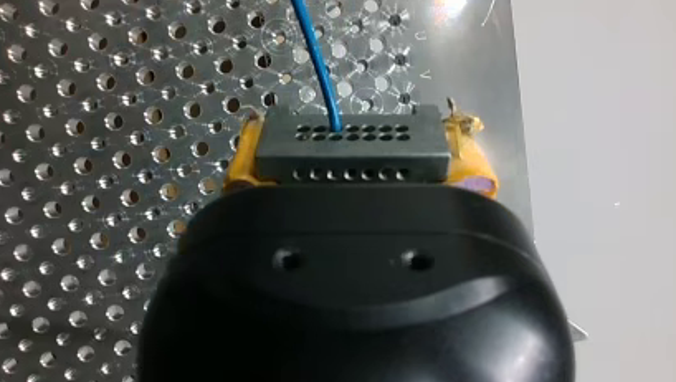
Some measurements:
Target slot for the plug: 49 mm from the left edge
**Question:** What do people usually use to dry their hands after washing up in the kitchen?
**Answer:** A tea towel or hand towel

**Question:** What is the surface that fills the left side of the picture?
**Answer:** A perforated metal sheet

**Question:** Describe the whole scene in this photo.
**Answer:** A rounded black housing with two small holes fills the bottom of the view, with a grey perforated block and yellowish pieces just beyond it. A thin cable runs up from the block. Behind them is a shiny metal sheet full of holes, with a plain pale surface to the right.

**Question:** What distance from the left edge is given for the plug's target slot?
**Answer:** 49 mm

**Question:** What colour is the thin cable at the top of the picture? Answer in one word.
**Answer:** Blue

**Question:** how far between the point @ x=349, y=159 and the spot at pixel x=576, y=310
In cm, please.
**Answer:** About 24.2cm, straight-line.

